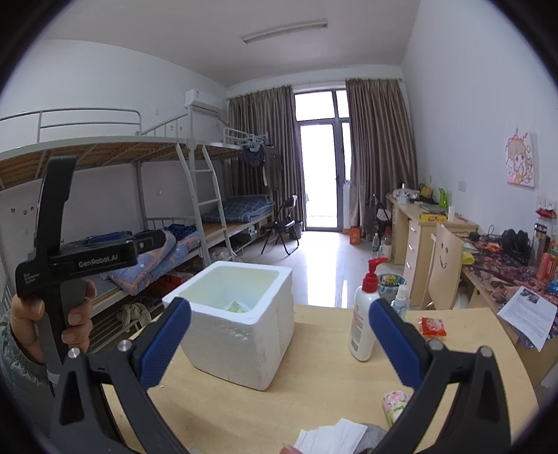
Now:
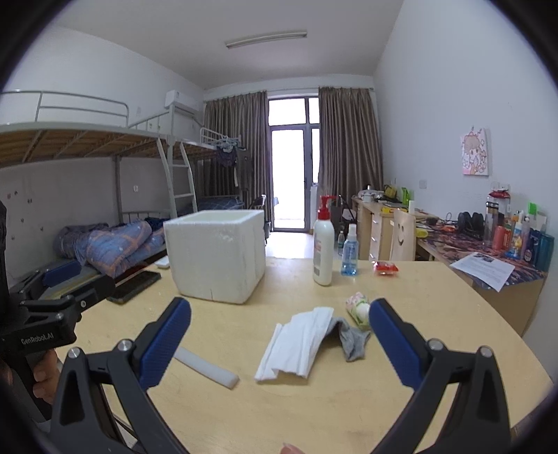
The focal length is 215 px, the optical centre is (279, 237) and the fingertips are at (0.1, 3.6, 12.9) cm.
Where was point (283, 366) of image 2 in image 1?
out of view
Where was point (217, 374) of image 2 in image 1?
out of view
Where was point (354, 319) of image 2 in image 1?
[389, 421]
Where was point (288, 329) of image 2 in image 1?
[313, 445]
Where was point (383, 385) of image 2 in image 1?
out of view
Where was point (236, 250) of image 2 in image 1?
[252, 347]
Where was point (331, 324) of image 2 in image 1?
[359, 447]
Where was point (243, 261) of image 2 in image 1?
[263, 356]
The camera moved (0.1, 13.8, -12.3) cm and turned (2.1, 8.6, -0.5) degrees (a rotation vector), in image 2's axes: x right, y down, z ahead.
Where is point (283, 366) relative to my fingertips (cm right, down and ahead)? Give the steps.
Match in image 1: out of view, so can't triangulate
Depth ≈ 21.6 cm
Right of the camera ≈ 0.5 cm
Down from the camera ≈ 14.9 cm
Offset = (right, down, depth) - fingertips = (0.5, 14.9, 21.6) - (0.1, 3.6, 12.9) = (0.4, 11.3, 8.7) cm
Would the fingertips close on that exact spot? no
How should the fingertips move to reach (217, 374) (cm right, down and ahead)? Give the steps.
Match in image 1: out of view, so can't triangulate
Depth ≈ 22.4 cm
Right of the camera ≈ -7.9 cm
Down from the camera ≈ 17.4 cm
Offset = (right, down, depth) - fingertips = (-7.9, 17.4, 22.4) - (0.1, 3.6, 12.9) = (-8.0, 13.8, 9.5) cm
Would the fingertips close on that exact spot? no
